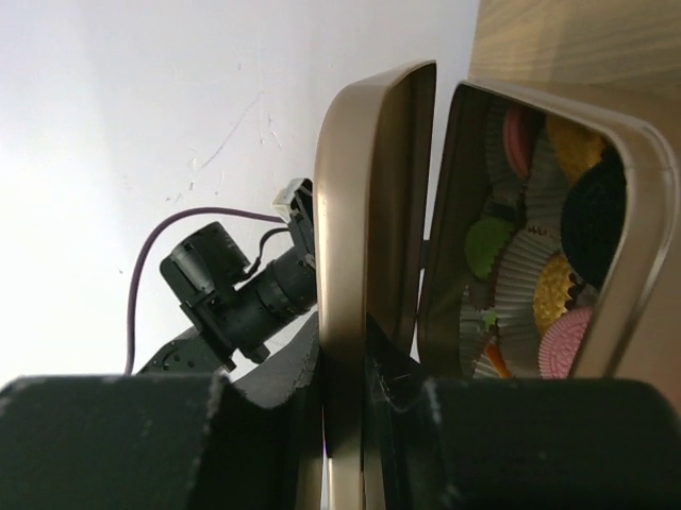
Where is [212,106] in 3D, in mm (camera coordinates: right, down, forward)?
(-167, -190, 520)

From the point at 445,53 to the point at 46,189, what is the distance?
1.828 ft

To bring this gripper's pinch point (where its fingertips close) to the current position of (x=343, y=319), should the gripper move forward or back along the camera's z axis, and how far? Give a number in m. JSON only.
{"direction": "back", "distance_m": 0.043}

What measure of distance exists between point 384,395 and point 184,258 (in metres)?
0.32

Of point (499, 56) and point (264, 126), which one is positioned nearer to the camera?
point (499, 56)

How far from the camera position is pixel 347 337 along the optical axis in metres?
0.11

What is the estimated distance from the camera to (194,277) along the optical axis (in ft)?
1.17

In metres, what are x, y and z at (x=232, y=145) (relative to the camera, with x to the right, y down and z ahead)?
(-0.145, -0.146, 0.534)

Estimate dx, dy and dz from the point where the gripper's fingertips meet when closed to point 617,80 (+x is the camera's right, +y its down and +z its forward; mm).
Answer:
(126, -99, 40)

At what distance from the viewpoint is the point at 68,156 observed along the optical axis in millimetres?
547

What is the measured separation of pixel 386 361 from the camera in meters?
0.09

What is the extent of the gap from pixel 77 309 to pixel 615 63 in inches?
29.11

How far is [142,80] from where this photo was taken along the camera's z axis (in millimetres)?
512

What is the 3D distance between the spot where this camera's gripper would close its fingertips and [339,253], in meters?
0.05

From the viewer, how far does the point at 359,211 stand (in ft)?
0.32

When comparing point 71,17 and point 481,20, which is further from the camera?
point 71,17

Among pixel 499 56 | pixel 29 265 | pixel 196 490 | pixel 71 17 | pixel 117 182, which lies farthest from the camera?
pixel 29 265

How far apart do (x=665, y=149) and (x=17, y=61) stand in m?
0.67

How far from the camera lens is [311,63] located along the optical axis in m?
0.49

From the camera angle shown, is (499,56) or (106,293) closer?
(499,56)

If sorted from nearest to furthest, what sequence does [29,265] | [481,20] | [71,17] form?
[481,20], [71,17], [29,265]

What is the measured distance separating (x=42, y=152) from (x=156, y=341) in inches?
12.31

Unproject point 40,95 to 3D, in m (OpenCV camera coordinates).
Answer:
(-0.384, -0.206, 0.519)

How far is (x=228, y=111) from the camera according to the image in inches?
20.48

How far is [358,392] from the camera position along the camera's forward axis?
11.5 cm

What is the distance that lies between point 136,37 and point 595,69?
503 millimetres

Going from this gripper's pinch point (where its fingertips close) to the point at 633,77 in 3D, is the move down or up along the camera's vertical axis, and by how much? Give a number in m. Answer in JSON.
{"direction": "up", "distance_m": 0.096}
